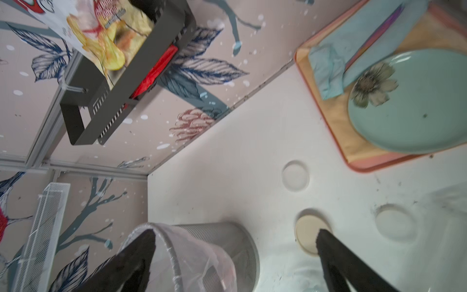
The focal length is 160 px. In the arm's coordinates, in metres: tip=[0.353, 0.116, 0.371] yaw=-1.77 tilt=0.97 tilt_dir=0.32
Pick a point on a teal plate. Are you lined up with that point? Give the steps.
Teal plate: at (417, 123)
Spot straight below the gripper: (328, 214)
Error right in the picture ≈ 0.177 m
Error up in the picture ≈ 0.157 m
Picture right, in the arm's axes = (cos(yaw), sin(yaw)) = (cos(-1.77), sin(-1.77)) = (-0.198, -0.980)
Picture up, in the arm's axes = (-sin(yaw), cos(yaw)) = (0.980, -0.198)
Move = error right × picture right + error up × picture up = 0.177 × (-0.198, -0.980) + 0.157 × (0.980, -0.198) = (0.119, -0.205) m
New position = tip + move = (0.353, 0.116) + (0.119, -0.205) = (0.472, -0.089) m
Distance to move = √(0.119² + (-0.205)²) = 0.237 m
Lined up (within 0.02 m)? 0.237 ≥ 0.02, so no
